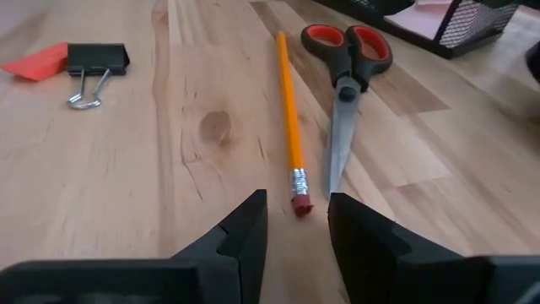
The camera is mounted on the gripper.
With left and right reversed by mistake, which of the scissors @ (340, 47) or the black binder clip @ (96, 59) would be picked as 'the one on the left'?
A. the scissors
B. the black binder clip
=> A. the scissors
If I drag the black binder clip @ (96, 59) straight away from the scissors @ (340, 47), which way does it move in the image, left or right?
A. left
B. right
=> A. left
